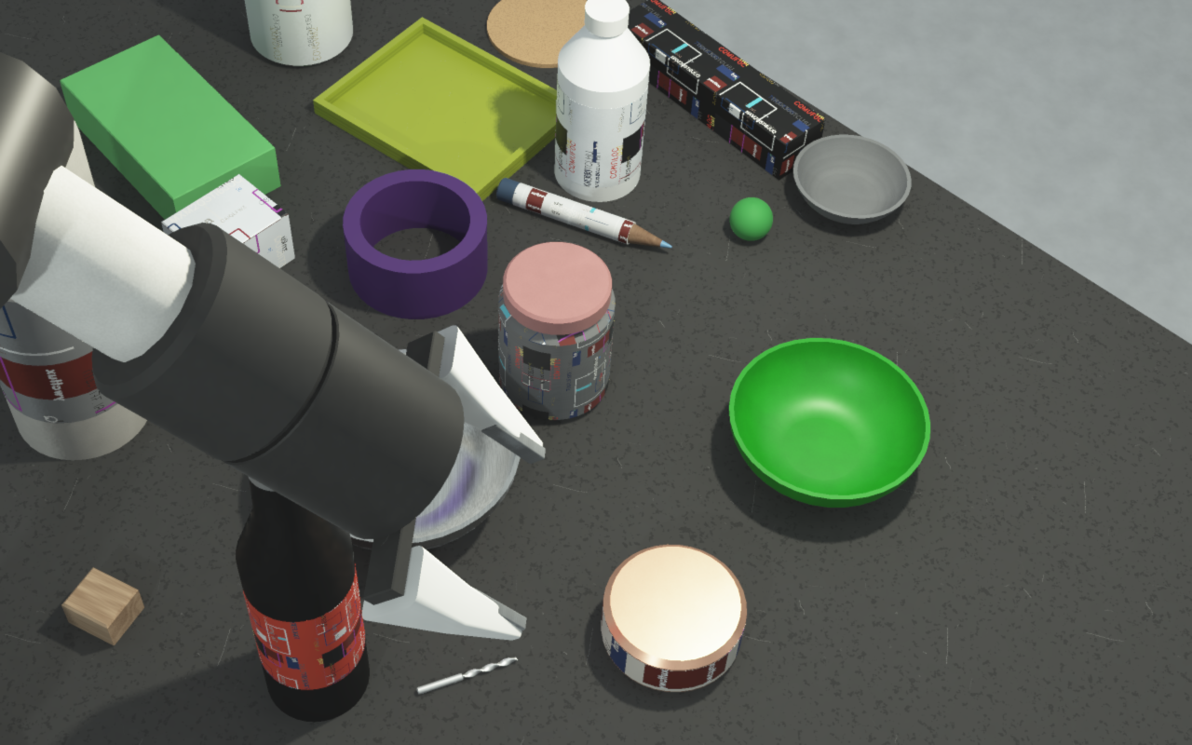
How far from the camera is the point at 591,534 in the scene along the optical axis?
1017 mm

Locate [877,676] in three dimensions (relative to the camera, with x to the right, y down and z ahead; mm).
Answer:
(168, 182, 963)

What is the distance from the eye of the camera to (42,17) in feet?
4.270

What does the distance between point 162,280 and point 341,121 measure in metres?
0.770

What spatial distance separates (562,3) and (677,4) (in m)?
1.475

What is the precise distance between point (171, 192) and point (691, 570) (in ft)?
1.517

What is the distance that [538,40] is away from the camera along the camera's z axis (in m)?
1.303

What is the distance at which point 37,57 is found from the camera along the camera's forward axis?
4.171 feet

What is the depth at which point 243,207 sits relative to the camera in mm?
1115

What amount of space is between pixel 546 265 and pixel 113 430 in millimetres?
295

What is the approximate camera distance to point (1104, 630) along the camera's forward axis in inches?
38.94

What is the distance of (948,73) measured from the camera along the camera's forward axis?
268.1cm

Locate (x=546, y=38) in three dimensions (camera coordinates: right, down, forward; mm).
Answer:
(-40, -270, 1305)

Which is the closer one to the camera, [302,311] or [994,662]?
[302,311]

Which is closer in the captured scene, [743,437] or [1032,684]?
[1032,684]

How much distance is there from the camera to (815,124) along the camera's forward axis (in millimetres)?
1206

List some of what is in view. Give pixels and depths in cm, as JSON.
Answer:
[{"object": "jar", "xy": [555, 331], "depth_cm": 99.7}]

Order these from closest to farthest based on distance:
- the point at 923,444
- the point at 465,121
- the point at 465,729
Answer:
the point at 465,729 → the point at 923,444 → the point at 465,121
